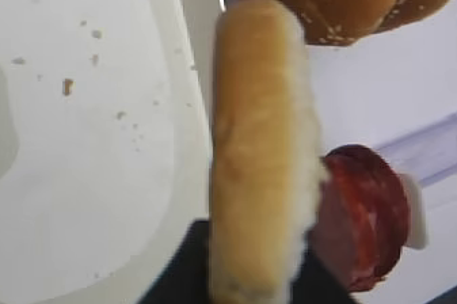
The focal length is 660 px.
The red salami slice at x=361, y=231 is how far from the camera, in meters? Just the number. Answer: 0.281
